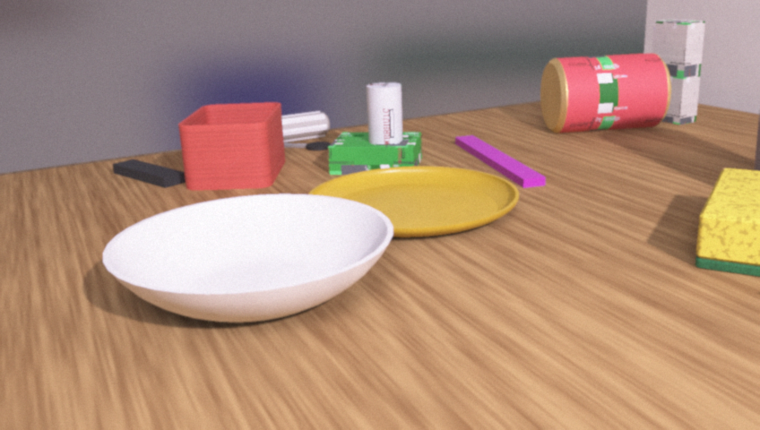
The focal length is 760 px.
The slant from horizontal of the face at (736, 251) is 90°.
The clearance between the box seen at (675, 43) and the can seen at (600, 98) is 0.008 metres.
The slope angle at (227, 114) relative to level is 90°.
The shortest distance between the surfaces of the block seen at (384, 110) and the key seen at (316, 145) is 0.040 metres.
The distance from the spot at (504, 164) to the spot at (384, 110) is 0.109 metres.
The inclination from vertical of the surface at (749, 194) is 90°.
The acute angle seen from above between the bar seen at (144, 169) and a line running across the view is 42°.
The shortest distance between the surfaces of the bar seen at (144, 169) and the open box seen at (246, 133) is 0.004 metres.
